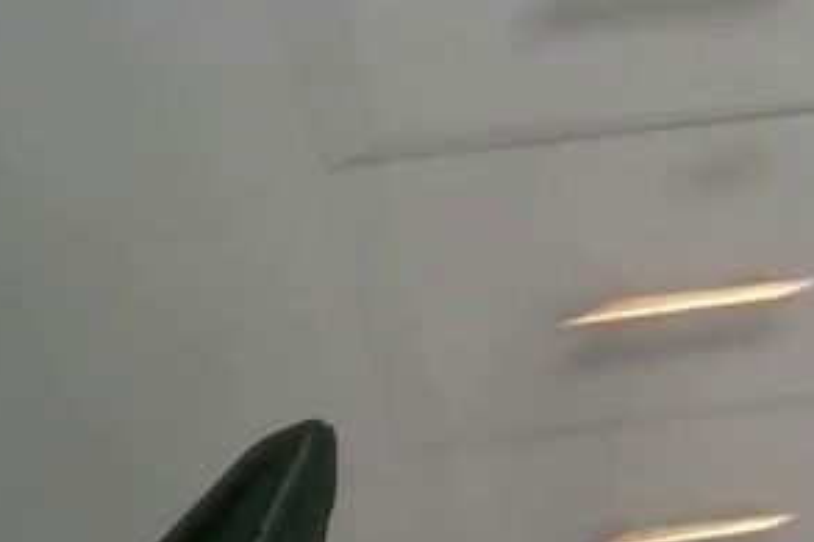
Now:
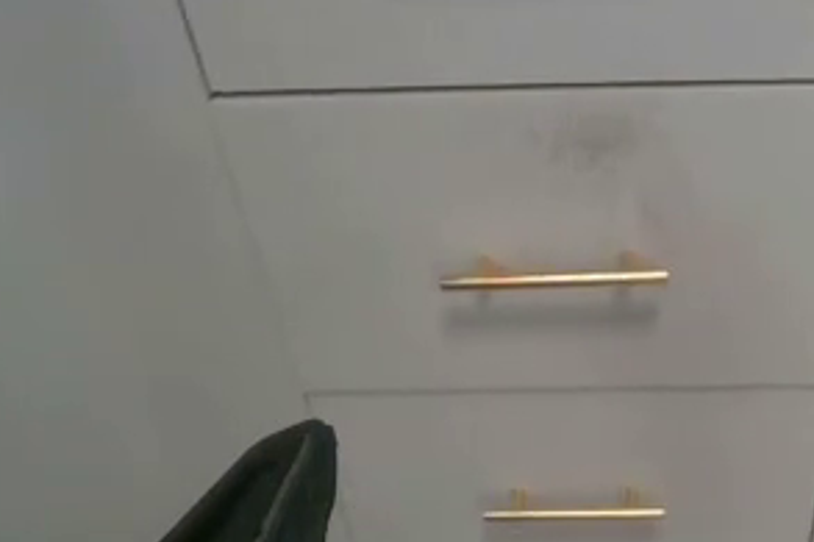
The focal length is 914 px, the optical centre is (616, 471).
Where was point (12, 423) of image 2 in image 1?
[124, 514]
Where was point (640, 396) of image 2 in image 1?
[753, 412]
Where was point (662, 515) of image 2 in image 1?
[774, 526]
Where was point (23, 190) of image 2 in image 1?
[163, 274]
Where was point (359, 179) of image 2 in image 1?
[500, 229]
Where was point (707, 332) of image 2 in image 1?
out of view
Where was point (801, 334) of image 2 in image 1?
out of view
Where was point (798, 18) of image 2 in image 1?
out of view
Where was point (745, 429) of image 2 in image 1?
out of view
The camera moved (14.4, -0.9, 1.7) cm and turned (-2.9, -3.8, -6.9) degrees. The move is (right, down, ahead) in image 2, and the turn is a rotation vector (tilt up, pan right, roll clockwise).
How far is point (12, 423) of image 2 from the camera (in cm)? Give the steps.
In image 1: (124, 514)
Lens distortion: small
Without the rotation = (124, 514) rotated by (2.9, 3.8, 6.9) degrees = (200, 413)
Shift in x = 200 − 12 = 188 px
Pixels from centre = 200 − 616 = -416 px
Depth = (focal length × move right − pixels from centre × move ahead) ÷ shift = (914 × 14.4 − (-416) × 1.7) ÷ 188 = (13161.6 − (-707.2)) ÷ 188 = 13868.8 ÷ 188 = 73.8 cm
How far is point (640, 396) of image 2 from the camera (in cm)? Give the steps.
In image 1: (753, 412)
Lens distortion: small
Without the rotation = (753, 412) rotated by (2.9, 3.8, 6.9) degrees = (825, 385)
Shift in x = 825 − 640 = 185 px
Pixels from centre = 825 − 616 = 209 px
Depth = (focal length × move right − pixels from centre × move ahead) ÷ shift = (914 × 14.4 − 209 × 1.7) ÷ 185 = (13161.6 − 355.3) ÷ 185 = 12806.3 ÷ 185 = 69.2 cm
